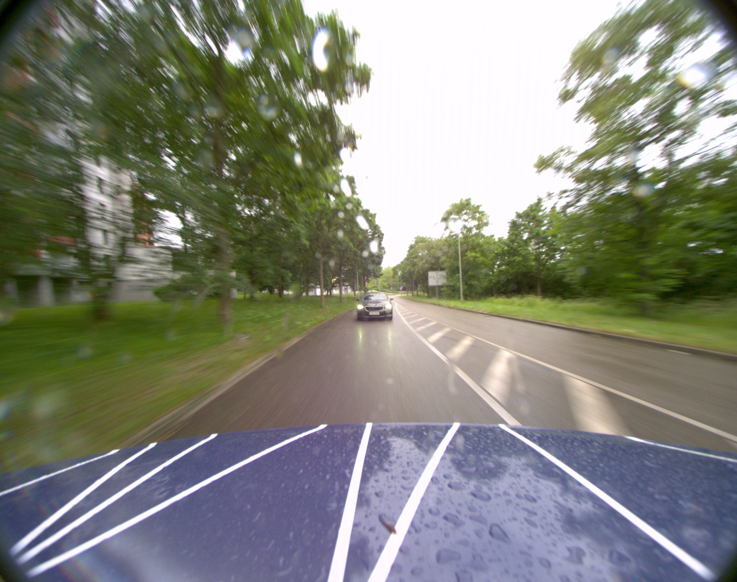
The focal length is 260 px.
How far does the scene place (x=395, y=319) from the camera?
13.9 metres

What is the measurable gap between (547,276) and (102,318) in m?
38.9

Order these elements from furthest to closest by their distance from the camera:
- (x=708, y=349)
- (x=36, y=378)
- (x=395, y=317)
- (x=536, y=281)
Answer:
(x=536, y=281)
(x=395, y=317)
(x=708, y=349)
(x=36, y=378)

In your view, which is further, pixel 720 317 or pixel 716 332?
pixel 720 317

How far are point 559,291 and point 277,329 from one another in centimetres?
3308

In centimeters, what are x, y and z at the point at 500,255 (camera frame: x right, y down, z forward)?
(1572, -467, 3131)

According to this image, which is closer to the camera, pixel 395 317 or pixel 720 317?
pixel 720 317

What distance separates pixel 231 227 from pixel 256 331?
381 cm

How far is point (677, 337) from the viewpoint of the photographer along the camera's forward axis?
6.93 metres

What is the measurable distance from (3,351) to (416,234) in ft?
172

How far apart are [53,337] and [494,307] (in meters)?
17.3

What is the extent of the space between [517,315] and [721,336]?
633 cm

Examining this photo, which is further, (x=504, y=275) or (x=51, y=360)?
(x=504, y=275)

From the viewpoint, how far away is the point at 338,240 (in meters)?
17.9

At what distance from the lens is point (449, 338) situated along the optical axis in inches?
325

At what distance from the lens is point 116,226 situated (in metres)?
5.43

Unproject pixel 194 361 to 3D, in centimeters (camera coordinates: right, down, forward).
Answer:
(-343, 133, 505)

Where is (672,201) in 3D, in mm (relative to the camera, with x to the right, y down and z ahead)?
(10603, -3243, 9059)

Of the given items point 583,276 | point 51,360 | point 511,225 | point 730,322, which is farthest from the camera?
point 511,225

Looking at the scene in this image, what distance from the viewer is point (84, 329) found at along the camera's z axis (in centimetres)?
630

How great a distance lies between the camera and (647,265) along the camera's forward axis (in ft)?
31.6

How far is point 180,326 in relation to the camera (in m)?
7.81

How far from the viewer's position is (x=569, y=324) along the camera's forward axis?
9.50 meters
